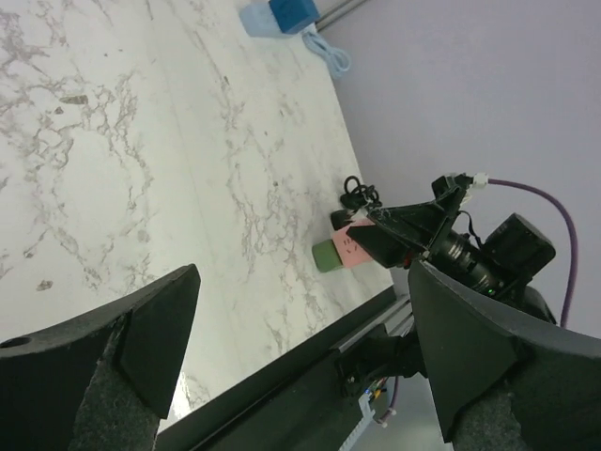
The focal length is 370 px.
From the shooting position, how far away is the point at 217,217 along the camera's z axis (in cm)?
43.2

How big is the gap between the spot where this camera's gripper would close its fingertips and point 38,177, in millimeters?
252

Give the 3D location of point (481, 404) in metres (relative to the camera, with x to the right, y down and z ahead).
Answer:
(0.043, 0.043, 0.089)

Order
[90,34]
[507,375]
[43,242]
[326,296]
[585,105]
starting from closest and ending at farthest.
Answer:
[507,375]
[43,242]
[90,34]
[326,296]
[585,105]

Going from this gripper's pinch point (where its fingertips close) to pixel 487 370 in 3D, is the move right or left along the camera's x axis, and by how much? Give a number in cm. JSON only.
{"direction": "right", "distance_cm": 4.4}

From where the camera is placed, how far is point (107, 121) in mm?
346

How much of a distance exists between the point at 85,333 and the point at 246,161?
0.45 m

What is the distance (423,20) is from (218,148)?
0.64 metres

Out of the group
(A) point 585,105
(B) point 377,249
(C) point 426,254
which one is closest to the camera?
(C) point 426,254

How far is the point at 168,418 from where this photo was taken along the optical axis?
0.32 metres

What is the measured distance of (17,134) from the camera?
0.28 meters

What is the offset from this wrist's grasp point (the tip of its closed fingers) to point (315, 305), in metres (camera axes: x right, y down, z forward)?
(0.017, 0.099, 0.403)

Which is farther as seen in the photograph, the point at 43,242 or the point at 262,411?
the point at 262,411

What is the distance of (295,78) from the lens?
2.344ft

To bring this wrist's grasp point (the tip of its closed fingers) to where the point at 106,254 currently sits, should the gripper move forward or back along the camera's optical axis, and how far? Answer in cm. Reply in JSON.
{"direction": "forward", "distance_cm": 16.2}

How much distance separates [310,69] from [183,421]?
0.70 metres

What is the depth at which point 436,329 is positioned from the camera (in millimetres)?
119

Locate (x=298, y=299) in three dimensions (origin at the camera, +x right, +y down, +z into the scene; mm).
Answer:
(-11, 101, 518)

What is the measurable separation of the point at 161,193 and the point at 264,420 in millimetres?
268

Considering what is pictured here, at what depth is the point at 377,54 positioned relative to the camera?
889mm

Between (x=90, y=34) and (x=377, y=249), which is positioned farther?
(x=377, y=249)

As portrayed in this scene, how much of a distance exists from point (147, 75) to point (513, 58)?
0.71m

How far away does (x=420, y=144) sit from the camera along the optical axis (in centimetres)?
85.1

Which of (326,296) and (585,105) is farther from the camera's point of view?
(585,105)

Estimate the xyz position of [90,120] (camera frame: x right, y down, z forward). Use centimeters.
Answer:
(-19.6, -9.7, 33.2)

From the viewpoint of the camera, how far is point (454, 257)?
18.42 inches

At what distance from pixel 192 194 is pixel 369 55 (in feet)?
2.24
